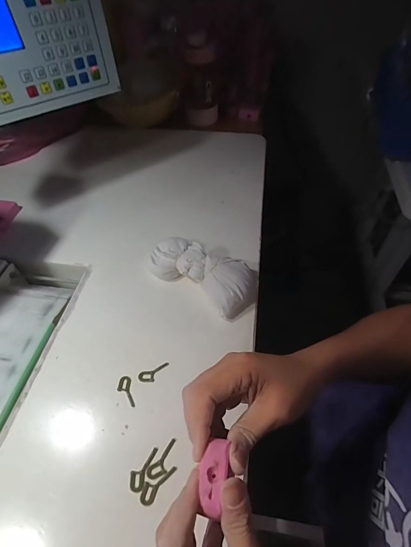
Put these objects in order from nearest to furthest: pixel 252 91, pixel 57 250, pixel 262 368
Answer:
pixel 262 368 < pixel 57 250 < pixel 252 91

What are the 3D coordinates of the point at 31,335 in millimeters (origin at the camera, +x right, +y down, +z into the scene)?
(-225, 80, 402)

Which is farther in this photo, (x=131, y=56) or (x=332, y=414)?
(x=131, y=56)

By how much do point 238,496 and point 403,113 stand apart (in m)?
0.620

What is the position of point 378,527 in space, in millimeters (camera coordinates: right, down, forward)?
(161, 238, 291)

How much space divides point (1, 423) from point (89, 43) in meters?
0.487

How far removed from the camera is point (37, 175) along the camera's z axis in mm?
653

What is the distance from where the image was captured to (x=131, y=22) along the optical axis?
2.569 feet

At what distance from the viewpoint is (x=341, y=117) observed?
2.596 feet

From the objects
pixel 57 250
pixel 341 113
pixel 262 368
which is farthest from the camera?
pixel 341 113

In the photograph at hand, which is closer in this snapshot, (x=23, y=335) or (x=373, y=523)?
(x=373, y=523)

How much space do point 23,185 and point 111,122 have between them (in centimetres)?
25.9

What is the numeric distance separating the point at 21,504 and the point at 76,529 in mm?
123

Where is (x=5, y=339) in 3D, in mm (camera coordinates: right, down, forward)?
(-256, 84, 399)

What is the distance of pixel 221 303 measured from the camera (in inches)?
15.65

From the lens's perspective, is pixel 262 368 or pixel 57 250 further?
pixel 57 250

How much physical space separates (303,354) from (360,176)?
917 millimetres

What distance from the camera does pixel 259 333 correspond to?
4.471 feet

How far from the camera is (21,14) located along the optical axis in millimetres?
365

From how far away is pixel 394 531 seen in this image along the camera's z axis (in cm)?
24.7

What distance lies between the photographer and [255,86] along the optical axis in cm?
90.5

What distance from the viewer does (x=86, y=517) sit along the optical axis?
0.644 m

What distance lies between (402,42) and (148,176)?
1.817 feet
